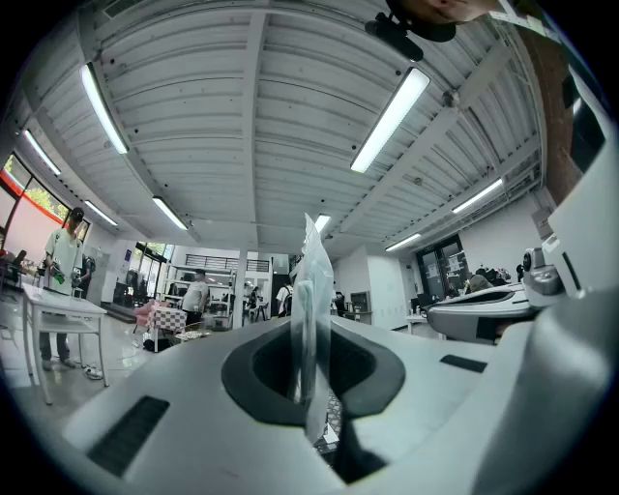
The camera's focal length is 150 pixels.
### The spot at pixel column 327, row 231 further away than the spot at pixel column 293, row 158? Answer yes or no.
yes

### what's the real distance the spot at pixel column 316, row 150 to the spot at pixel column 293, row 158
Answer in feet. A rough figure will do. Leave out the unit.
1

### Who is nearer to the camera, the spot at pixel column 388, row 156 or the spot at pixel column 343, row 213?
spot at pixel column 388, row 156

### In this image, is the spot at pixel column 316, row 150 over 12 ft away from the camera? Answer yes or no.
no

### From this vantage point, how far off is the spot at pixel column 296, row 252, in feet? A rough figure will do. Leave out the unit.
15

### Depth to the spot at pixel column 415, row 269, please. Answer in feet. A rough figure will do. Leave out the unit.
15

